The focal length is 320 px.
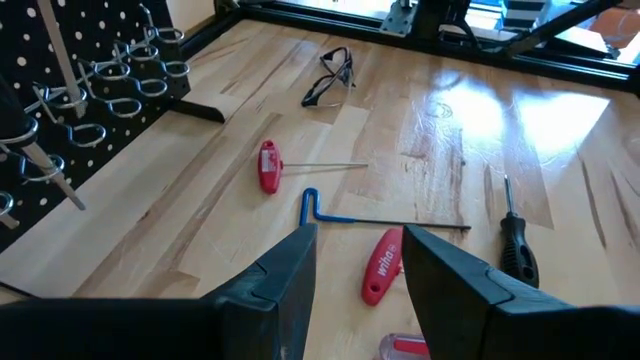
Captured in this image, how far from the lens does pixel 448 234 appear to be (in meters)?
0.32

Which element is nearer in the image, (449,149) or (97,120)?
(97,120)

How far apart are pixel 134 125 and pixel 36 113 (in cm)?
10.3

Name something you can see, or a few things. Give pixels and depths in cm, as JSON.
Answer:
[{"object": "red handle", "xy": [382, 267], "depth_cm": 27.2}]

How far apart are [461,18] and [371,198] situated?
1.462 feet

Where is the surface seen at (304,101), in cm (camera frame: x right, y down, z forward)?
(-2.6, -11.4, 45.2)

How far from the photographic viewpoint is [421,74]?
538 millimetres

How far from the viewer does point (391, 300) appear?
0.27 metres

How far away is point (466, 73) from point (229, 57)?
40.3 centimetres

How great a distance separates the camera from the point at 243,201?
0.33 meters

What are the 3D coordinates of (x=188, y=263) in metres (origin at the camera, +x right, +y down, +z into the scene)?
(-0.117, 0.070, 0.281)

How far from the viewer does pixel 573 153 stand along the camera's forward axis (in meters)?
0.42

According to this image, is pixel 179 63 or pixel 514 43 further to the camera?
pixel 514 43

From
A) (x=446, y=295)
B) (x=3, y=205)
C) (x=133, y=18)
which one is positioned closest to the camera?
(x=446, y=295)

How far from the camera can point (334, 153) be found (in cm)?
39.0

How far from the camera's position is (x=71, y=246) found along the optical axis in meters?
0.28

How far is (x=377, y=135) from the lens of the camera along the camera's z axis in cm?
41.8

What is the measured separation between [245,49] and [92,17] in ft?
1.03
